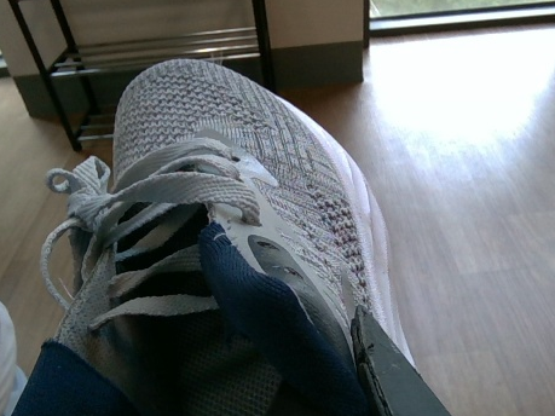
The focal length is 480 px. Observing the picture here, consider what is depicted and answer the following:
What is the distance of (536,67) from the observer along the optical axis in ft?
4.20

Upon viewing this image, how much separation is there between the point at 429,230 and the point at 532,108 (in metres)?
0.53

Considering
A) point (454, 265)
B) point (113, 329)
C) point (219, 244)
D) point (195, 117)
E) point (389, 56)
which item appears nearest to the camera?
point (219, 244)

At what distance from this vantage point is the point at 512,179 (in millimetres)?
910

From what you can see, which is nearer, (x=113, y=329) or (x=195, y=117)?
(x=113, y=329)

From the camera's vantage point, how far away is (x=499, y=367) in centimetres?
61.0

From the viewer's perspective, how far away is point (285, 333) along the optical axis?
0.07 meters

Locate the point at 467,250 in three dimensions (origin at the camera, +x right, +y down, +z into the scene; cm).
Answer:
(31.2, 7.1, 77.5)

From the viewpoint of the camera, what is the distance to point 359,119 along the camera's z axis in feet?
3.76

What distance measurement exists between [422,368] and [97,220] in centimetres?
58.3

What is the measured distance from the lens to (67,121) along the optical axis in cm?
117.1

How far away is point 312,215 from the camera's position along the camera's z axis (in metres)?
0.14

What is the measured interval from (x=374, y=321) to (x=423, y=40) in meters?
1.56

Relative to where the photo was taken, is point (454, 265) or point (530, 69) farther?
point (530, 69)

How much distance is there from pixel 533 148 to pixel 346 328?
1.06m

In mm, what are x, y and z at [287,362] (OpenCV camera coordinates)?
(1, 23, 70)

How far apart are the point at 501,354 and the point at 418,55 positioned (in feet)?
3.34

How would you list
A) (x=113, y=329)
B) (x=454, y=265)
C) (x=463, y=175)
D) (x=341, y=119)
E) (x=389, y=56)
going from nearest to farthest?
(x=113, y=329), (x=454, y=265), (x=463, y=175), (x=341, y=119), (x=389, y=56)

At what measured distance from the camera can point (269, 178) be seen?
147mm

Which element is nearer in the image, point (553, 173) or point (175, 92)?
point (175, 92)

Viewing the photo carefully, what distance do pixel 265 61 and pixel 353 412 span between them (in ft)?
3.74

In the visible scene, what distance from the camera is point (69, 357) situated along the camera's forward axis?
0.358 ft

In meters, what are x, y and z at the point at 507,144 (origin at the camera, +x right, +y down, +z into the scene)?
(0.492, -0.136, 1.004)
